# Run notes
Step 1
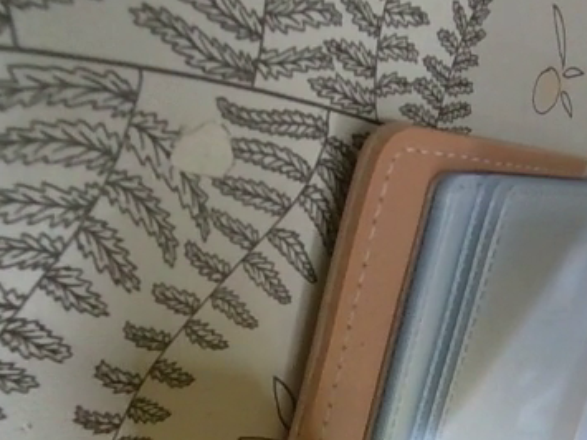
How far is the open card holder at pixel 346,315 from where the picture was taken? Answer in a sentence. The scene depth at the open card holder at pixel 346,315 is 8.5 cm.
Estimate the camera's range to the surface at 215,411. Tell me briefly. The depth of the surface at 215,411 is 8.1 cm.
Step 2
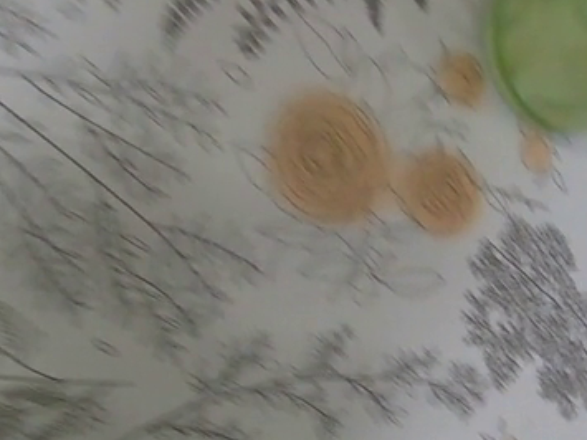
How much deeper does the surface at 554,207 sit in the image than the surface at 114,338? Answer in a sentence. The depth offset of the surface at 554,207 relative to the surface at 114,338 is 5.7 cm.
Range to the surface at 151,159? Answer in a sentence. The distance from the camera to the surface at 151,159 is 17.8 cm.
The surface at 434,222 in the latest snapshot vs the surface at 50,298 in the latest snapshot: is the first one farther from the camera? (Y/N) Y
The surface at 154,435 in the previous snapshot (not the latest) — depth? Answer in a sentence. The depth of the surface at 154,435 in the previous snapshot (not the latest) is 7.5 cm.
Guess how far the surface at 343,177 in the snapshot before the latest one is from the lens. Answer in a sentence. The depth of the surface at 343,177 in the snapshot before the latest one is 8.4 cm.
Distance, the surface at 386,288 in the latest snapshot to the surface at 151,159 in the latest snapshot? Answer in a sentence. The distance of the surface at 386,288 in the latest snapshot from the surface at 151,159 in the latest snapshot is about 8.1 cm.
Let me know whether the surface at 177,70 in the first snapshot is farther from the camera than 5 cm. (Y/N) Y
